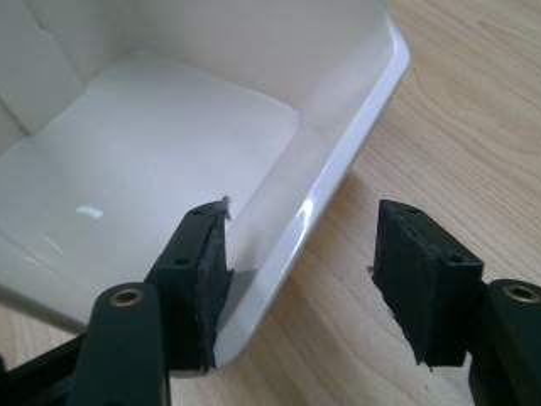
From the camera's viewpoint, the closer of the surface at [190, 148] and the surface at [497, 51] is the surface at [190, 148].
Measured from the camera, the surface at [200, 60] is 7.9 in away.
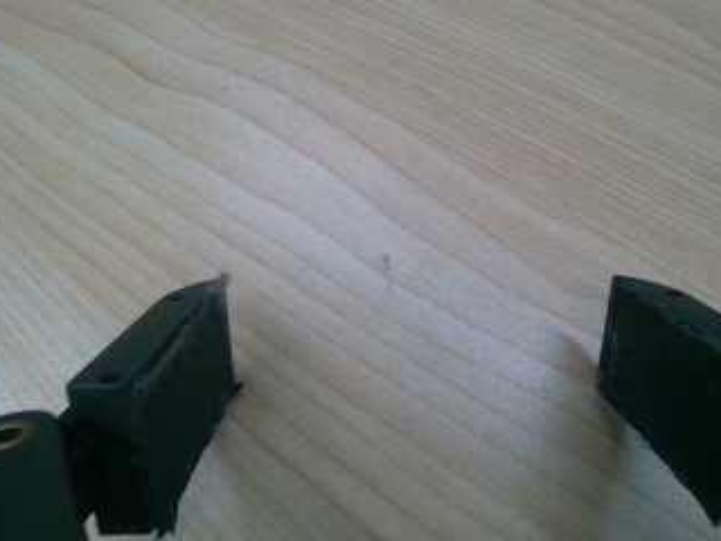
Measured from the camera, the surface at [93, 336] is 4.4 in away.
